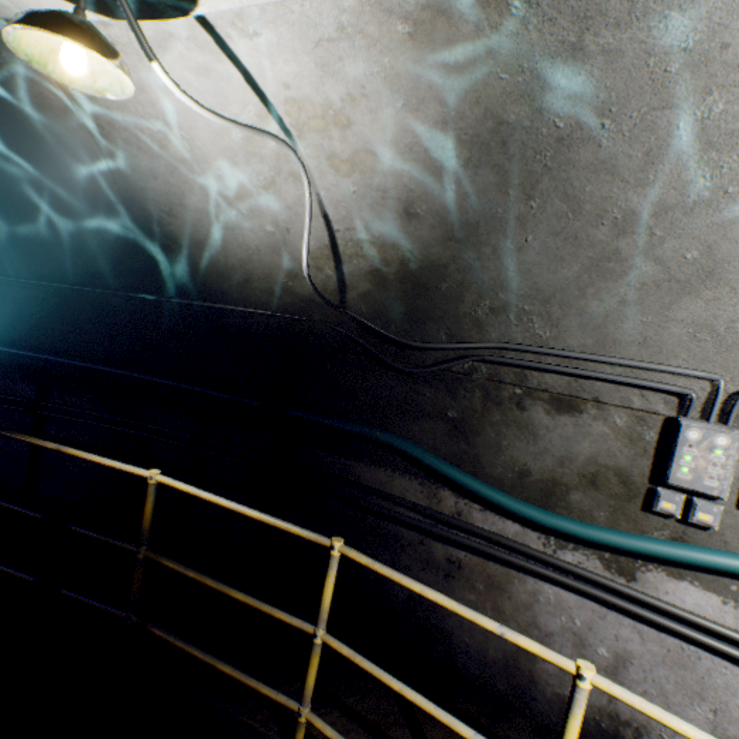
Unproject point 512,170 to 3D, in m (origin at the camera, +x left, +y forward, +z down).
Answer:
(-0.79, 2.57, -1.10)

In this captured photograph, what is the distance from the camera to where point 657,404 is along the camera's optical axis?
9.02 ft

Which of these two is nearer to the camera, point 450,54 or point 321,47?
point 450,54

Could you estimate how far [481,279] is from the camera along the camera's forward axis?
10.2 ft

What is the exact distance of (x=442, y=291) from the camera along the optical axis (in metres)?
3.28

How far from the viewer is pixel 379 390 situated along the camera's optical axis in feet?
12.2

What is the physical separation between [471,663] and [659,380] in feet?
7.98

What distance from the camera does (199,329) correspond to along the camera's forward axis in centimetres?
425

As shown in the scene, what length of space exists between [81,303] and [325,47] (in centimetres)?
340

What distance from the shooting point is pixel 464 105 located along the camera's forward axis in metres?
2.41

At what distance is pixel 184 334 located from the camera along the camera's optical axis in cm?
430

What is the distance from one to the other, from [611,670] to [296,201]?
12.5ft

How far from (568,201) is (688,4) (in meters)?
0.91

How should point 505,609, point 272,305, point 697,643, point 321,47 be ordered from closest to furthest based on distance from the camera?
point 321,47
point 697,643
point 505,609
point 272,305

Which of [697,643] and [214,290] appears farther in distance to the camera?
[214,290]

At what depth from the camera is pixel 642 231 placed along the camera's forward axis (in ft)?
7.99

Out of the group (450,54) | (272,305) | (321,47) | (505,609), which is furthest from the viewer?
(272,305)

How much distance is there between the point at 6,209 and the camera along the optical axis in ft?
13.1

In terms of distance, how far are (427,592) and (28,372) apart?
4.50 meters

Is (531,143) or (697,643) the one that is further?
(697,643)

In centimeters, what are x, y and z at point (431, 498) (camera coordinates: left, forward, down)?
(-49, 359, 103)

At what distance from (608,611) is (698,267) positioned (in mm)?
2145

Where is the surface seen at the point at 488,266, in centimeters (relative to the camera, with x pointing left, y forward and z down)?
(-78, 303, -68)
